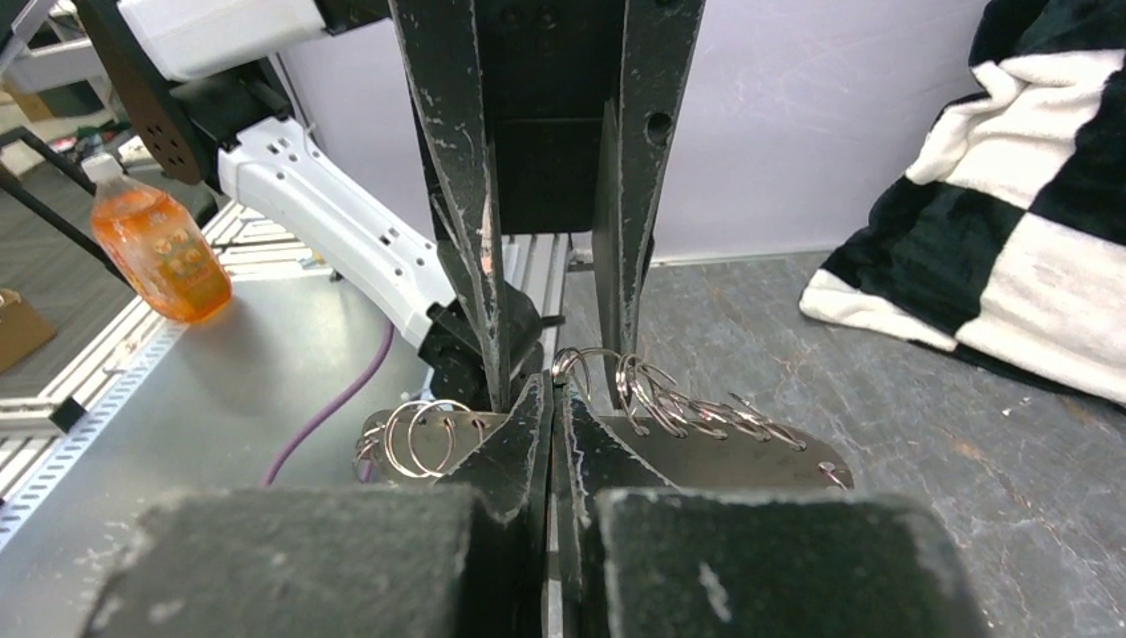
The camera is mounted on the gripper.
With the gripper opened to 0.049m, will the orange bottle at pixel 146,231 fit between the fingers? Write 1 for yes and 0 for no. 0
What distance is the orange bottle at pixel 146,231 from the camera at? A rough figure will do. I'd say 62cm.
